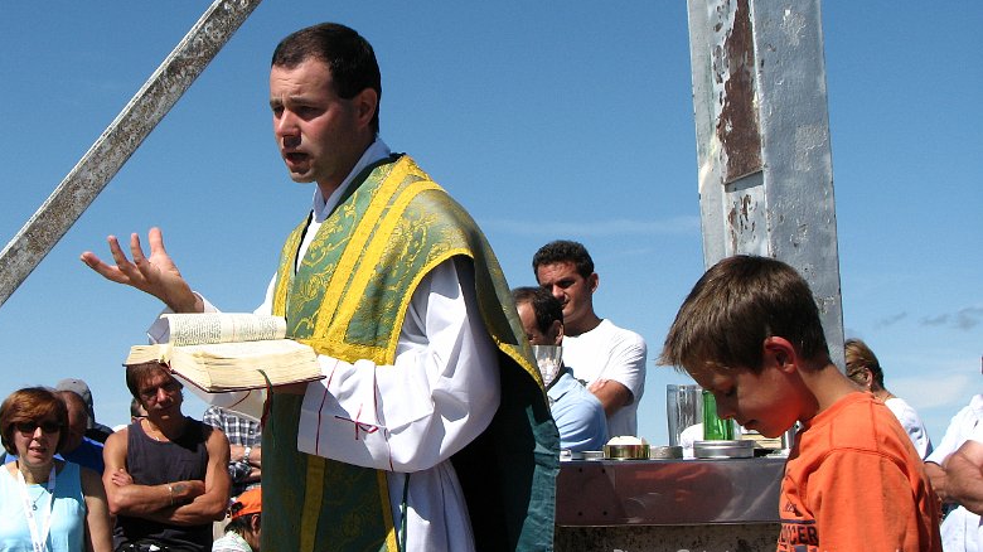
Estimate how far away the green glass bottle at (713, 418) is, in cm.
440.2
